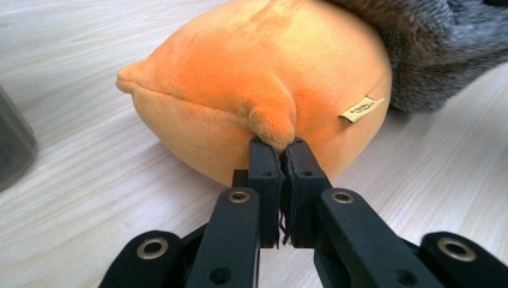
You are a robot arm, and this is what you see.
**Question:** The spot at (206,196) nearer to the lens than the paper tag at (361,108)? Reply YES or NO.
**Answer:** NO.

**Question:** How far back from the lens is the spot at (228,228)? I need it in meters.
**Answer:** It's 0.060 meters away.

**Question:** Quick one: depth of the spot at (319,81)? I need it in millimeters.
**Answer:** That's 124 millimeters.

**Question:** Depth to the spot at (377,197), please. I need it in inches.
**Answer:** Roughly 6.9 inches from the viewpoint.

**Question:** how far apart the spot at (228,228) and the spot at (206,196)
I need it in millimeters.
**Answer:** roughly 106 millimeters

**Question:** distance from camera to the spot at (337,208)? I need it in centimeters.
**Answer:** 6.7 centimeters from the camera.

